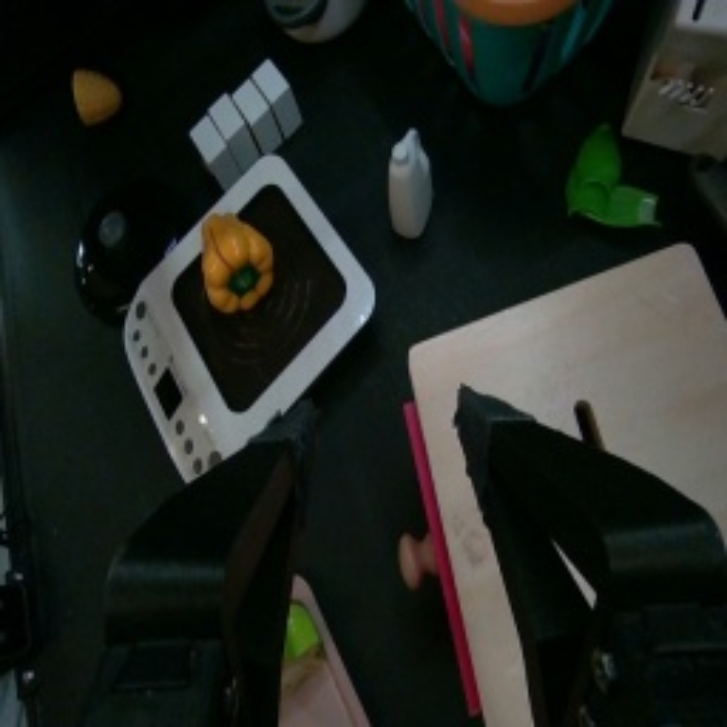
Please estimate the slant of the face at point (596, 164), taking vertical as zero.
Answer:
82 degrees
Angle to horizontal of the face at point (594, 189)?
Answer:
17 degrees
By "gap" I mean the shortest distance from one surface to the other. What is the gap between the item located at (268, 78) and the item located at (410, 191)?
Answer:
13 cm
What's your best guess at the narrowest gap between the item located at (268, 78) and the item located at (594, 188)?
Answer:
24 cm
